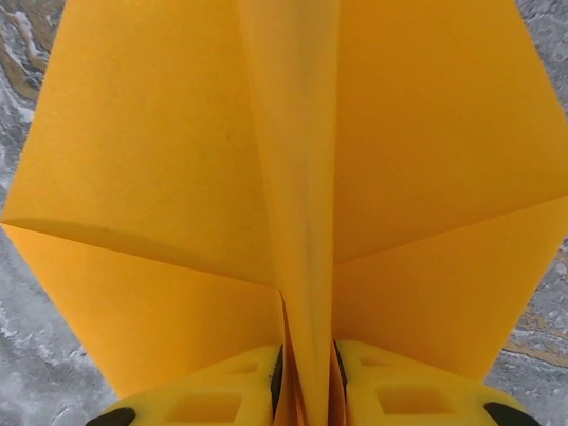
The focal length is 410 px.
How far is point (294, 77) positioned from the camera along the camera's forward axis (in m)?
0.086

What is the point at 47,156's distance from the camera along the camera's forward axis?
0.086m

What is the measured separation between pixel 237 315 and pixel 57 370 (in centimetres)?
4.9

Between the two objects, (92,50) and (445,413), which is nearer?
(445,413)

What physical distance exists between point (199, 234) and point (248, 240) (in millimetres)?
10

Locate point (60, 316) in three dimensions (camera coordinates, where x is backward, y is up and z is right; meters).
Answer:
(-0.100, -0.024, -0.053)

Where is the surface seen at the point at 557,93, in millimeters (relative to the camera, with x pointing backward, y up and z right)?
(-92, 28, 64)

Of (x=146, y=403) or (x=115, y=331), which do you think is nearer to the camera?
(x=146, y=403)

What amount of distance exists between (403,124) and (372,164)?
10 mm

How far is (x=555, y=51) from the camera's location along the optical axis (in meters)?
0.091

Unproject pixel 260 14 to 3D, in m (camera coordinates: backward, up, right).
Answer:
(-0.086, 0.042, -0.005)

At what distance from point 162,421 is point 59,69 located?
0.231 ft

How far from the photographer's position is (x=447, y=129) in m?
0.084

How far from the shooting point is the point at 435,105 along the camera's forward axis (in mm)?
84

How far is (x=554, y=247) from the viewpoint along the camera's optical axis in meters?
0.086

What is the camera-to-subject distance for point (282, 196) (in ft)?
0.288

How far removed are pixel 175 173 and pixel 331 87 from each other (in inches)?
1.47

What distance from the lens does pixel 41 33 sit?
3.59 inches

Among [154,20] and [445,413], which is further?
[154,20]

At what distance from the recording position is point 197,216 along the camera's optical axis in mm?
87

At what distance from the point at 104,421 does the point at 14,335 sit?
0.052 meters
